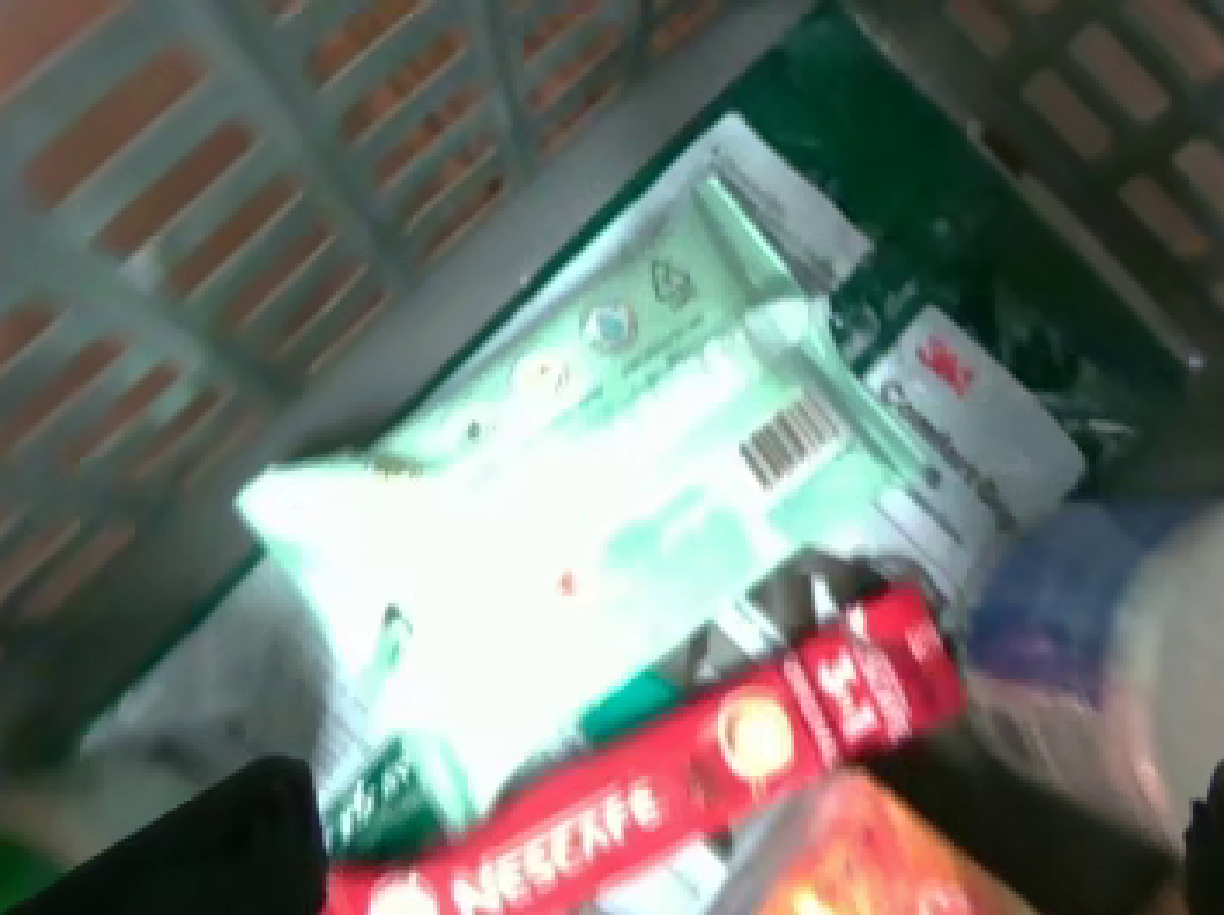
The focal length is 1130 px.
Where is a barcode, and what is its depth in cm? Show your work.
Pixel: (788, 445)
Edges: (751, 468), (831, 413)
Span in pixels = √((831 - 751)² + (468 - 413)²) = 97 px
True span ≈ 2.3 cm
Distance = focal length × true span / span in pixels = 1130 × 2.3 / 97 = 26.8 cm
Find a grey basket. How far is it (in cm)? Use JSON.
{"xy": [157, 81], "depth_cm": 13.0}
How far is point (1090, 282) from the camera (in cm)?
29.9
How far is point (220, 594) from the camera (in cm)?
25.0
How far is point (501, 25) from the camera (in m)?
0.190
